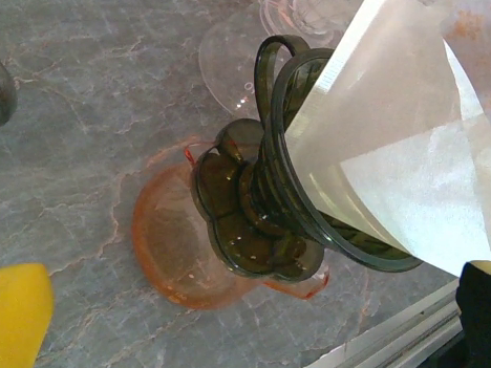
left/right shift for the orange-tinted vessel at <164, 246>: left 6 cm
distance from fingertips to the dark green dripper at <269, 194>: 10 cm
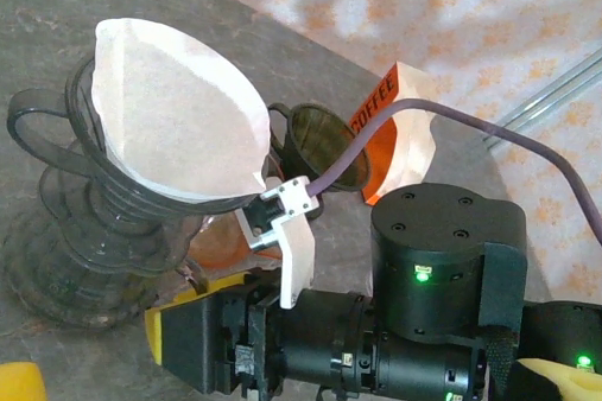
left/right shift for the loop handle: left 11 cm
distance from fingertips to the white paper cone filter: 15 cm
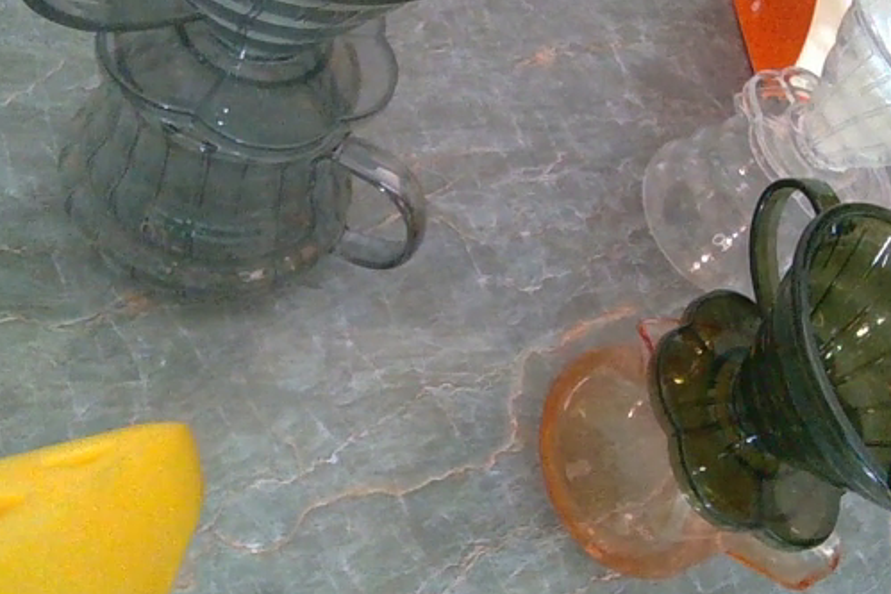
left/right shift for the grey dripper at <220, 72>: left 10 cm
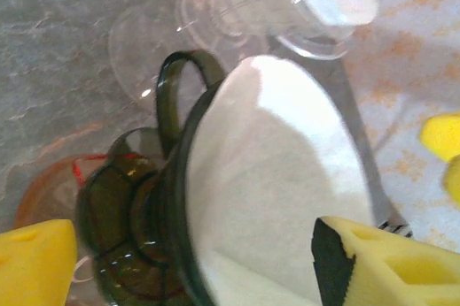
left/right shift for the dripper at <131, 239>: left 3 cm
